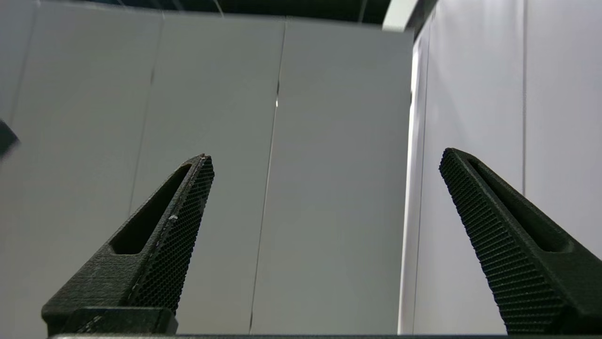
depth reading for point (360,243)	849 mm
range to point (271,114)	897 mm
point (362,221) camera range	855 mm
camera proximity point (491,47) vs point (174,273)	point (174,273)
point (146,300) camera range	72 mm
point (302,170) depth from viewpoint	876 mm
